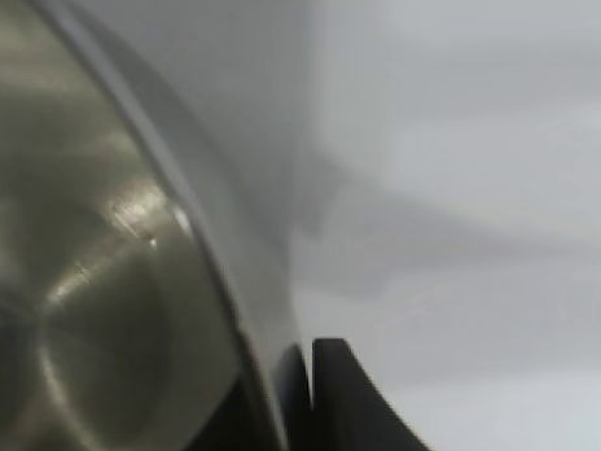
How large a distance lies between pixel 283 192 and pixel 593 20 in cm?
7.2

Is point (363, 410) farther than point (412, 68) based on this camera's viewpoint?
No

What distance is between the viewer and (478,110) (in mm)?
138

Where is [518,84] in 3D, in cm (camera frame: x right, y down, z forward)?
(4.4, -2.8, 13.6)

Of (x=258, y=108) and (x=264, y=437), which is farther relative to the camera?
(x=258, y=108)

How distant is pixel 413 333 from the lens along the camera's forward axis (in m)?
0.146

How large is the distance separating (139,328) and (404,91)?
80 millimetres

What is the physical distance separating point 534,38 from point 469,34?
13 millimetres

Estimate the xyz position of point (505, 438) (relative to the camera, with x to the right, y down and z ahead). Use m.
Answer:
(0.043, 0.045, 0.143)

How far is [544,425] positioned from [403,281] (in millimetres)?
41

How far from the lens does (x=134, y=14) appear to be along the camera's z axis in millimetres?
158

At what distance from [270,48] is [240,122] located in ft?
0.059

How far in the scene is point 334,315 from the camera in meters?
0.151

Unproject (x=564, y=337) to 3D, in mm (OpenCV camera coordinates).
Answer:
(54, 23, 138)

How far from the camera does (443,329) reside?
0.144m

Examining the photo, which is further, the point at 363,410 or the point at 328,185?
the point at 328,185

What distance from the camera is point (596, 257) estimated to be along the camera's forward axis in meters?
0.135

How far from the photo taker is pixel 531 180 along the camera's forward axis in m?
0.137

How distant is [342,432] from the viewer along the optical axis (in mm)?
87

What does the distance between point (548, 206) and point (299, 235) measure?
0.053 m

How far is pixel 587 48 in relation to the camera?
0.132 m
